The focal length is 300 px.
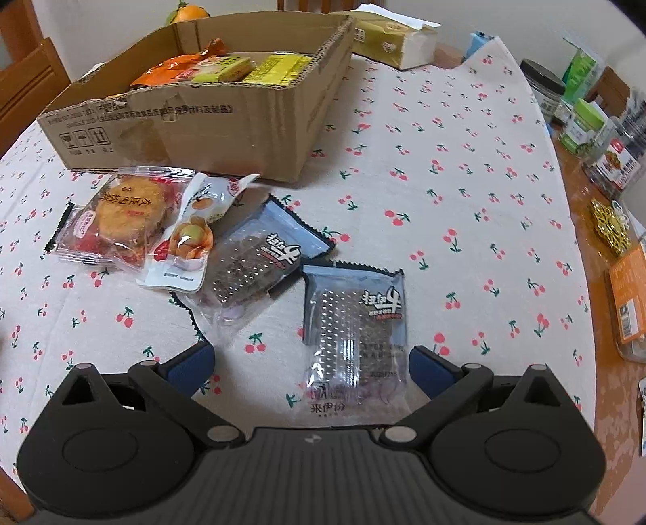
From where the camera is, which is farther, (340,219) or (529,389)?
(340,219)

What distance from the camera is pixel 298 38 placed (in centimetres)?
29.4

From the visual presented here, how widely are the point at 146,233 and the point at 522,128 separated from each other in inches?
15.10

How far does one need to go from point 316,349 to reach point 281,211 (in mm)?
89

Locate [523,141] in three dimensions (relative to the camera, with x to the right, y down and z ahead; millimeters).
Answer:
(236, -152, 250)

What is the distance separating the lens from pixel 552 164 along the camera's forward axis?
0.732 feet

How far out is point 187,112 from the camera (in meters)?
0.15

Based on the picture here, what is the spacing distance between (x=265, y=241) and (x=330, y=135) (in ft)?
0.41

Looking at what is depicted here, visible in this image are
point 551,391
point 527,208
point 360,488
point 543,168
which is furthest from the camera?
point 543,168

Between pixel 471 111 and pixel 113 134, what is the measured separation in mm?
368

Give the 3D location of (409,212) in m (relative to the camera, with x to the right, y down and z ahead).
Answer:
(0.068, -0.045, 0.199)

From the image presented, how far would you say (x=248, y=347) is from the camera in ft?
0.51

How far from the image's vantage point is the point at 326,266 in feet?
0.55

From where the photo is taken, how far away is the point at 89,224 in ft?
0.52

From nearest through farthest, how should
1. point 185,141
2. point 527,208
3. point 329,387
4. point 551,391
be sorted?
point 551,391
point 329,387
point 185,141
point 527,208

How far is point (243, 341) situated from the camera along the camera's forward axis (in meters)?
0.16

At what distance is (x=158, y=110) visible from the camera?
0.506 feet

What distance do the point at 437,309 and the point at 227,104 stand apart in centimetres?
17.1

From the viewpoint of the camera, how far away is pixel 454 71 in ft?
1.09

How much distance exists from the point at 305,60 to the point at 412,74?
151 millimetres

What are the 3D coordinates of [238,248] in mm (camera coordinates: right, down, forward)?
(-43, -16, 173)

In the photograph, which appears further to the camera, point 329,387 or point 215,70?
point 215,70

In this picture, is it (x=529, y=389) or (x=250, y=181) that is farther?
(x=250, y=181)
